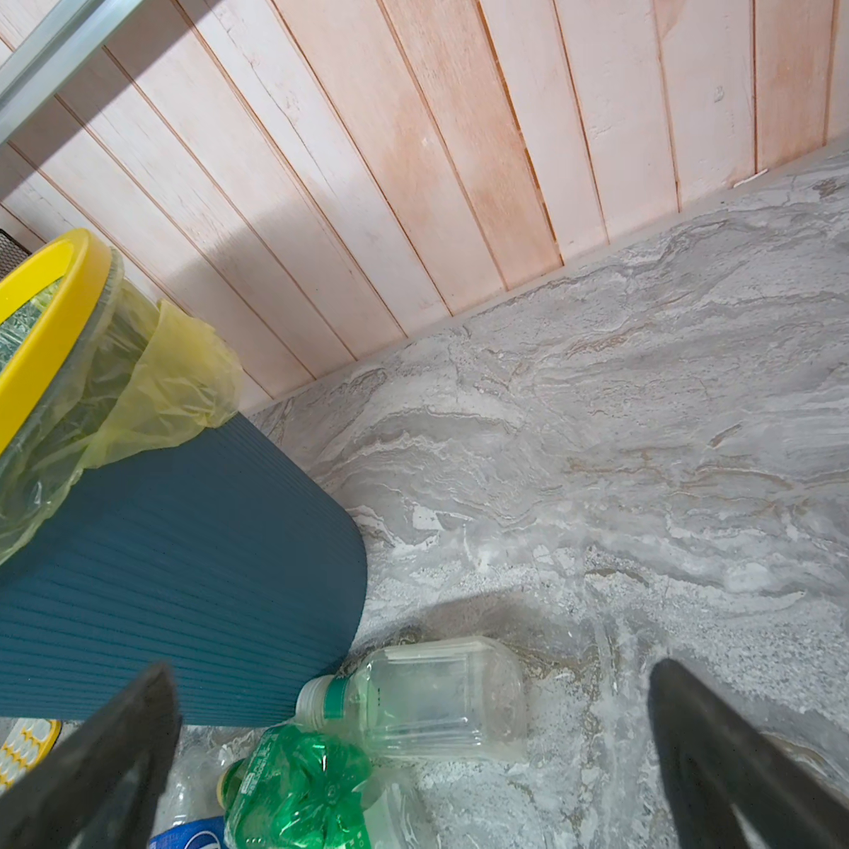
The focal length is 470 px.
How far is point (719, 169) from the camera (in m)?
0.455
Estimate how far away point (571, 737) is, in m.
0.286
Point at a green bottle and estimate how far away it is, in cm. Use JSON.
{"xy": [304, 794], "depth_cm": 26.0}
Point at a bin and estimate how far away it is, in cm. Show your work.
Position in the image: (196, 558)
Edges: (48, 244), (67, 719)
Span in pixels = sqrt((67 - 48)^2 + (719 - 244)^2) = 475 px
Actual span: about 27.3 cm
Depth = focal length * actual span / span in pixels = 470 * 27.3 / 475 = 27.0 cm
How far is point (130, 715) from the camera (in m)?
0.080
